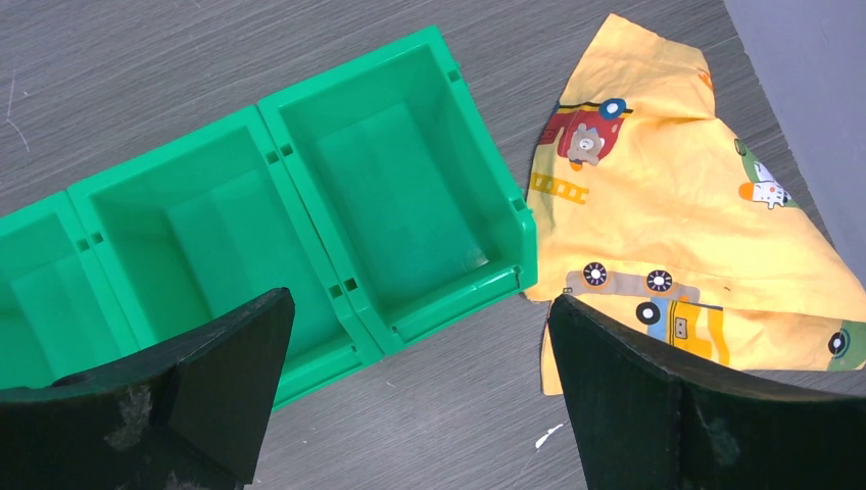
Is the yellow printed cloth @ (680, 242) leftwards compared to the claw? no
How far does the arm still need to advance before the fingertips are even with the yellow printed cloth? 12.4 centimetres
